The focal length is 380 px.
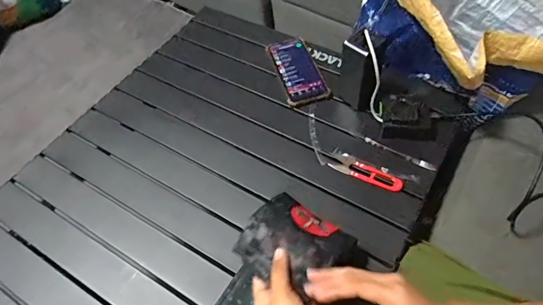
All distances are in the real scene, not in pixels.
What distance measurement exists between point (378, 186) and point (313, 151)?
11.9 cm

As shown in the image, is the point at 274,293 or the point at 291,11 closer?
the point at 274,293

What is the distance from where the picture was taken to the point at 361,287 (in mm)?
368

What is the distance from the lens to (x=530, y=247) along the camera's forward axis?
584 mm

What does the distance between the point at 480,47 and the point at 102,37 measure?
139.5 cm

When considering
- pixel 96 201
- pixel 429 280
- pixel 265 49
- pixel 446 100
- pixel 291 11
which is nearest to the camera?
pixel 429 280

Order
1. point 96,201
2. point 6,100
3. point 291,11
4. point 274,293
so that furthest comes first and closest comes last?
1. point 6,100
2. point 291,11
3. point 96,201
4. point 274,293

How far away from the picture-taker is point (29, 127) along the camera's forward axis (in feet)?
4.629

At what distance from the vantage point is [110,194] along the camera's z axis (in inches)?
24.21

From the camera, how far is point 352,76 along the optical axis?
31.91 inches

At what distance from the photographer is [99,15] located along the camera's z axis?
157.3cm

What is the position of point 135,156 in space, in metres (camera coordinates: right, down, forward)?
(-0.230, 0.006, 0.653)

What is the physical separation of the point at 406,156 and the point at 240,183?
10.73 inches

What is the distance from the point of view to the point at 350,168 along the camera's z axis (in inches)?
23.63

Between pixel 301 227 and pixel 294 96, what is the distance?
0.294 meters

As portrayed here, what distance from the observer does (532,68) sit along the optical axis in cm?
58.6

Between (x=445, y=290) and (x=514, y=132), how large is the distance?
1.121ft

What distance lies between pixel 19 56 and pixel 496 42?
1.675 meters

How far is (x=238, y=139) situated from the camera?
0.654 metres

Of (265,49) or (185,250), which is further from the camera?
(265,49)

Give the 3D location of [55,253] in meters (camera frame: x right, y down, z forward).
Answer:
(-0.312, 0.146, 0.565)

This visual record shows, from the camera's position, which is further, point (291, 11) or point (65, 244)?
point (291, 11)

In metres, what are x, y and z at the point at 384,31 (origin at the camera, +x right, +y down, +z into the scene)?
(0.209, -0.224, 0.693)
